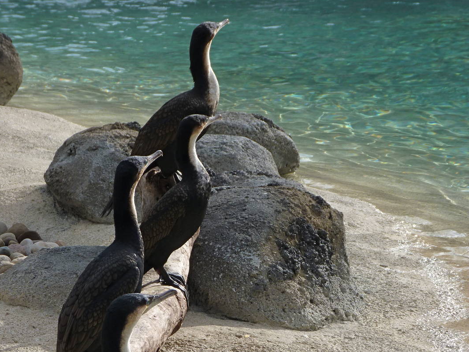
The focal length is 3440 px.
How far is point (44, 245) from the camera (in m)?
10.901
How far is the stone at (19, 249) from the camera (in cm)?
1100.0
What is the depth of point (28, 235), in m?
11.104
